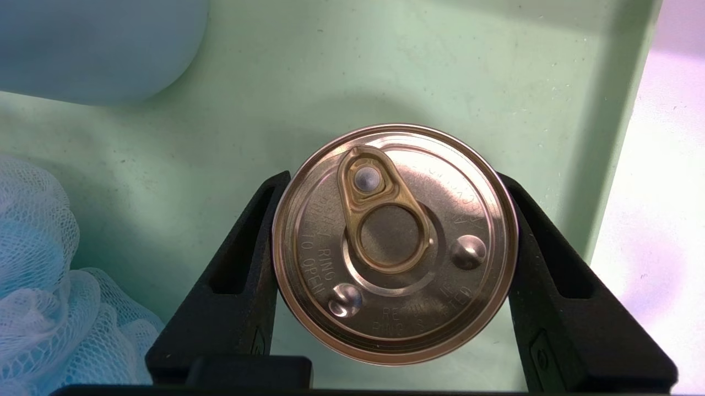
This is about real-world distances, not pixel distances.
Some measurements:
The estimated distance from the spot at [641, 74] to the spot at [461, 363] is 4.9 inches.
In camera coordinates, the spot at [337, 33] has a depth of 5.0 inches.
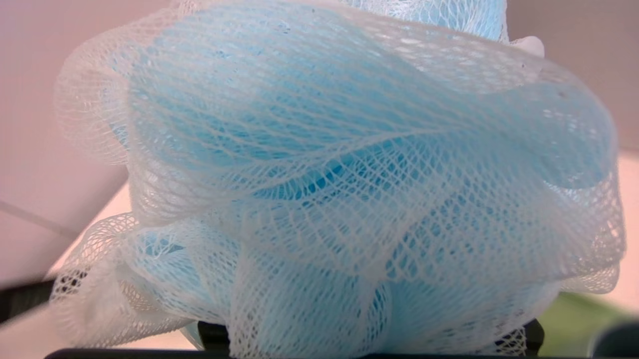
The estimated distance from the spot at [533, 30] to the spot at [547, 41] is 0.6 inches.
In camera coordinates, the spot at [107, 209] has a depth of 19.9 inches.
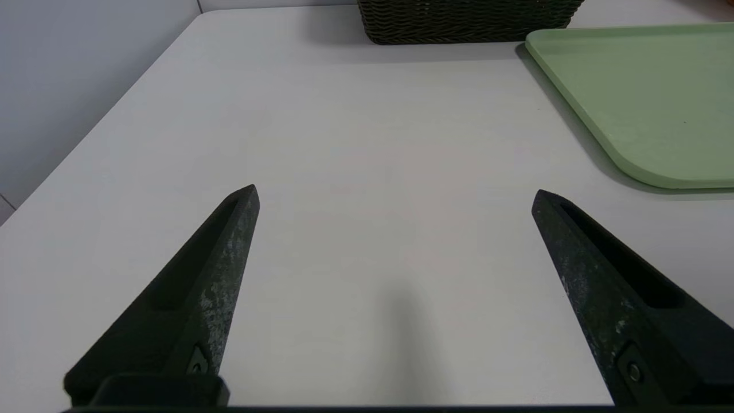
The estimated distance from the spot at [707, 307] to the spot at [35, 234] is 15.7 inches.
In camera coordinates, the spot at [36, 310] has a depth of 8.0 inches.
